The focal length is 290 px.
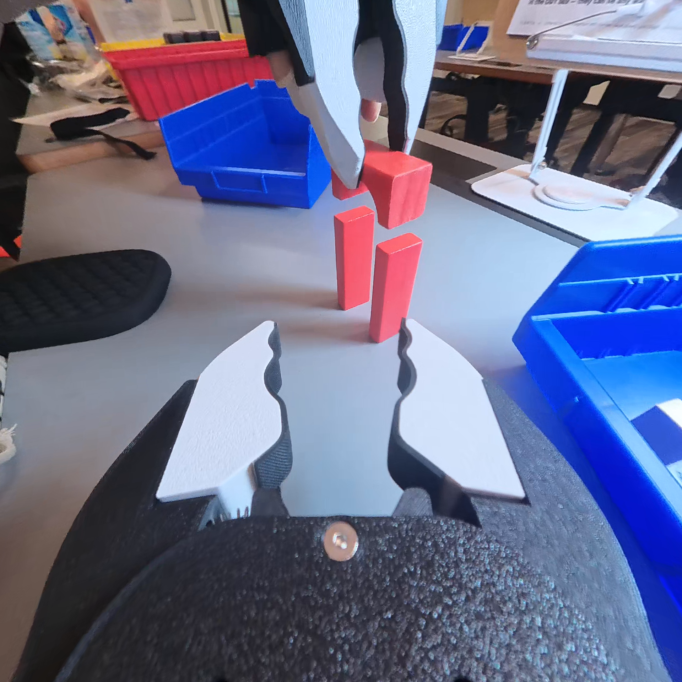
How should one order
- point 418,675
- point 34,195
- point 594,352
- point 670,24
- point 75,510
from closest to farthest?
point 418,675 < point 75,510 < point 594,352 < point 670,24 < point 34,195

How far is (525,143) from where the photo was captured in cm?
183.8

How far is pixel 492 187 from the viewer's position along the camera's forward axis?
0.440m

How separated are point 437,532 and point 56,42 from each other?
1866mm

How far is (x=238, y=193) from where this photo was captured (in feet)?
1.365

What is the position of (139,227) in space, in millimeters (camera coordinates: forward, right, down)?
(400, -282, -159)

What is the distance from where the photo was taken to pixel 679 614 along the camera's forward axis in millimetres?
139

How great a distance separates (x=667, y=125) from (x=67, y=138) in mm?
4632

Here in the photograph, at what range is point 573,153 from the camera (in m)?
2.328

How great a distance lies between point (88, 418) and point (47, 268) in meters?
0.206

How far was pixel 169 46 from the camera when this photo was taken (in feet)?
2.502

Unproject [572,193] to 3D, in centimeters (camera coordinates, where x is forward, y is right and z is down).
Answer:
(40.0, 32.4, -20.6)

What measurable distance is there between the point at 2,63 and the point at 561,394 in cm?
169.7

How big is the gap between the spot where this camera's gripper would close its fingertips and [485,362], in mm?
153

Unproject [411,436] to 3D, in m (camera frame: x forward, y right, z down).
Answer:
(0.073, 0.018, 0.024)

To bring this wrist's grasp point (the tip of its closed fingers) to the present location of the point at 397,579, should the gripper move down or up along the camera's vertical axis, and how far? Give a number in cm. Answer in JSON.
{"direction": "down", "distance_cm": 4.6}

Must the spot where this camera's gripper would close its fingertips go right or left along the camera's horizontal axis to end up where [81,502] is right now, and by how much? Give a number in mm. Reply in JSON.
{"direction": "left", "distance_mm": 161}

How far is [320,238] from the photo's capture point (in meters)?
0.368

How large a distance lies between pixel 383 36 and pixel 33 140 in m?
0.835

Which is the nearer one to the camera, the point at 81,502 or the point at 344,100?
the point at 344,100

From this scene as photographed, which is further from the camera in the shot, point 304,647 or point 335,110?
point 335,110

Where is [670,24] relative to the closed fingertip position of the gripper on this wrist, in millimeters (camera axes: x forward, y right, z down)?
(111, 294, -273)

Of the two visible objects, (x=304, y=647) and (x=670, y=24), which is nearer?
(x=304, y=647)

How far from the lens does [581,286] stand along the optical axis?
0.179 m

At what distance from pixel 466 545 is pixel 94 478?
0.771ft

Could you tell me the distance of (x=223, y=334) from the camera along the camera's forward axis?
0.266m

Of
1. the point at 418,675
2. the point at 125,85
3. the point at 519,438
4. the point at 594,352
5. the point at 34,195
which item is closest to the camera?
the point at 418,675
